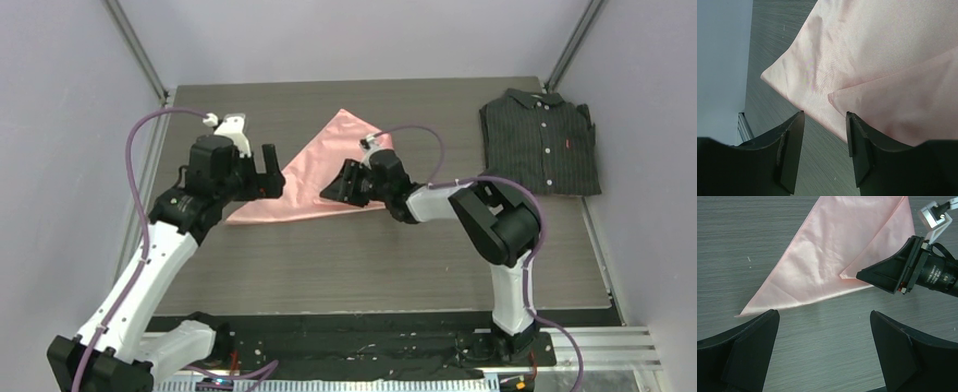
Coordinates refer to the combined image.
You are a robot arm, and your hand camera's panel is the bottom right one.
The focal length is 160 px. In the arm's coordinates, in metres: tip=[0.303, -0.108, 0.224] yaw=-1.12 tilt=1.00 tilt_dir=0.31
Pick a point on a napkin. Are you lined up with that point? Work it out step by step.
Napkin: pixel (831, 257)
Spot straight below the gripper: (805, 313)
Error right in the picture ≈ 0.059 m
Error up in the picture ≈ 0.126 m
Picture right, in the arm's axes = (cos(yaw), sin(yaw)) = (cos(-1.12), sin(-1.12)) = (0.436, -0.900)
Picture up, in the arm's axes = (-sin(yaw), cos(yaw)) = (0.900, 0.436)
Move = error right · picture right + error up · picture up = 0.059 · (0.436, -0.900) + 0.126 · (0.900, 0.436) = (0.139, 0.002) m
Goal = tip + move = (0.303, -0.108) + (0.139, 0.002) = (0.442, -0.106) m
Length of the move = √(0.139² + 0.002²) = 0.139 m
Lined up (within 0.02 m)? 0.139 ≥ 0.02, so no
